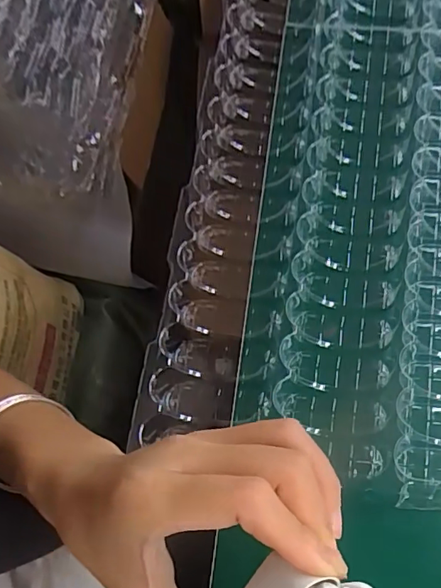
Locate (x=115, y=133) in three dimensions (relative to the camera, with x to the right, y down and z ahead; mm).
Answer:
(-144, -218, 958)

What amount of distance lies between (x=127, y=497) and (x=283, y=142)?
319 mm

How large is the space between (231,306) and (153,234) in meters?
0.789

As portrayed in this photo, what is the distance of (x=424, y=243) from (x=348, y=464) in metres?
0.174

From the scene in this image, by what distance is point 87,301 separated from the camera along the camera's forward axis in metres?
1.067

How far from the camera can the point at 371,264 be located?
0.350 meters

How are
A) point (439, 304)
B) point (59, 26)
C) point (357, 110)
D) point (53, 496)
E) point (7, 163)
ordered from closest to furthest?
point (53, 496), point (439, 304), point (357, 110), point (59, 26), point (7, 163)

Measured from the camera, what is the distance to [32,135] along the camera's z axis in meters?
0.882

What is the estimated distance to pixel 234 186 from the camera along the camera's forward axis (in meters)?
0.408

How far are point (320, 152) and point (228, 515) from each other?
31.8cm

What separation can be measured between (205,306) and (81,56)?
0.669 m

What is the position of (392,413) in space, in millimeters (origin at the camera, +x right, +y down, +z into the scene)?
(110, 75, 286)

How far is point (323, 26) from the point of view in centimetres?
47.9

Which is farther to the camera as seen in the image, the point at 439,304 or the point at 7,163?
the point at 7,163

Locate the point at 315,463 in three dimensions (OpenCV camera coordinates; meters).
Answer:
(0.037, 0.067, 0.178)

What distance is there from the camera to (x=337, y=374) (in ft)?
1.020

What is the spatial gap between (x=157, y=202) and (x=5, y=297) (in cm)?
36.3

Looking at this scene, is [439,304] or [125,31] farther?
[125,31]

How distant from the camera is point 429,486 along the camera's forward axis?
0.254m

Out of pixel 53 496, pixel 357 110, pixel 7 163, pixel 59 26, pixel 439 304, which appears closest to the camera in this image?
pixel 53 496

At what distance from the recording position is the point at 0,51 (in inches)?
29.28

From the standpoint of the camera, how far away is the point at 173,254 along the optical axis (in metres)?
0.355

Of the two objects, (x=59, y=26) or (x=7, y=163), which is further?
(x=7, y=163)
